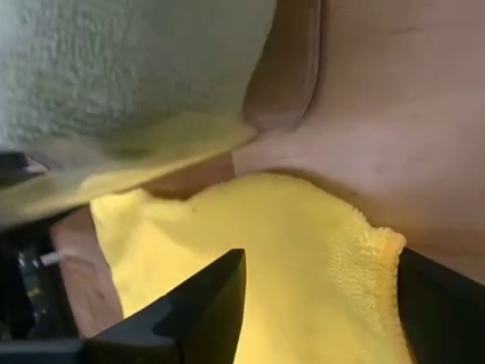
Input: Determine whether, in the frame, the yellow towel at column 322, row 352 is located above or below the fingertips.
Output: below
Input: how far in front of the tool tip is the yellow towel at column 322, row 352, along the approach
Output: 0.8 in
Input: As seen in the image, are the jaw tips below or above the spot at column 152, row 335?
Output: above
